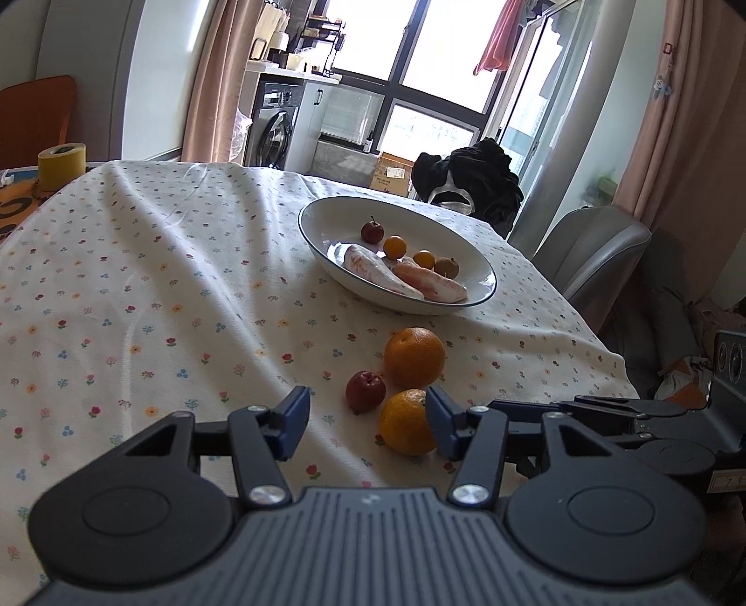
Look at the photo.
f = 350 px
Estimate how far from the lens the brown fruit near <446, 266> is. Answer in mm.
348

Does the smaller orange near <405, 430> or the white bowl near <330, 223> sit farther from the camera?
white bowl

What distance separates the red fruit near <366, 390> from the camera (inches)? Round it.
8

